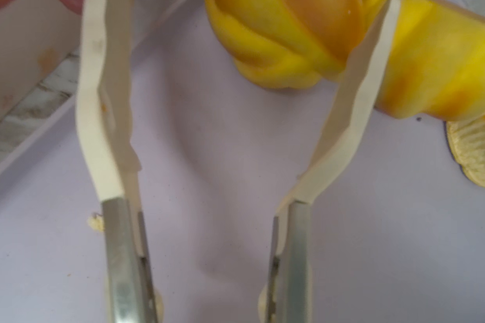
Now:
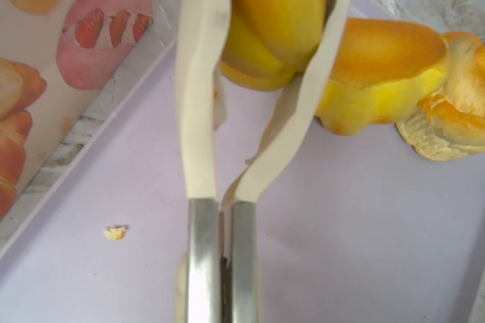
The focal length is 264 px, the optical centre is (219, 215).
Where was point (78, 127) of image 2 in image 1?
[66, 68]
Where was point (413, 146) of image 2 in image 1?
[463, 166]
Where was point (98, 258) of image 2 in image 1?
[77, 254]
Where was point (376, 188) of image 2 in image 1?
[417, 209]
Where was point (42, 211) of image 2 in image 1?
[1, 179]
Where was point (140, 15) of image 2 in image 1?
out of view
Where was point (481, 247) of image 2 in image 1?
out of view
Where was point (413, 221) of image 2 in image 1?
[451, 251]
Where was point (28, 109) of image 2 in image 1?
out of view
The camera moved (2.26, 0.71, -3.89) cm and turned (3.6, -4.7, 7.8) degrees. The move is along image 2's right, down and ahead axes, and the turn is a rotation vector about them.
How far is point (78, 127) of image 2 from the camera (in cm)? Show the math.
In image 1: (66, 68)
Lens distortion: small, but non-square pixels can throw off triangulation
Depth: about 17.4 cm
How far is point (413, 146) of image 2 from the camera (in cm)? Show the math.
In image 1: (463, 166)
Lens distortion: small
Without the rotation = (463, 166) rotated by (-3.6, 4.7, -7.8) degrees = (494, 143)
Shift in x = 494 - 413 = 81 px
Pixels from centre = 494 - 219 = 275 px
Depth = (focal length * move right - pixels from centre * move ahead) / shift = (264 * 2.26 - 275 * (-3.89)) / 81 = (596.64 - (-1069.75)) / 81 = 1666.39 / 81 = 20.6 cm
